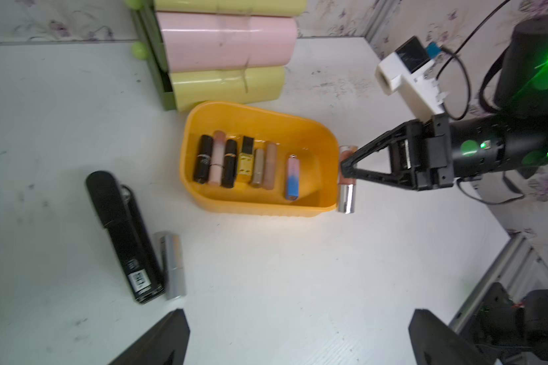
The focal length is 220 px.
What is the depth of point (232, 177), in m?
0.352
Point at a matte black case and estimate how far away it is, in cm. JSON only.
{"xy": [123, 236], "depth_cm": 24.8}
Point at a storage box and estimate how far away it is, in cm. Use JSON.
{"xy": [254, 207], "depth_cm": 30.1}
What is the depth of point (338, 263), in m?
0.383
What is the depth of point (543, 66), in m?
0.173
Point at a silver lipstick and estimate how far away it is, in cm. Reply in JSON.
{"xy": [172, 266], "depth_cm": 27.6}
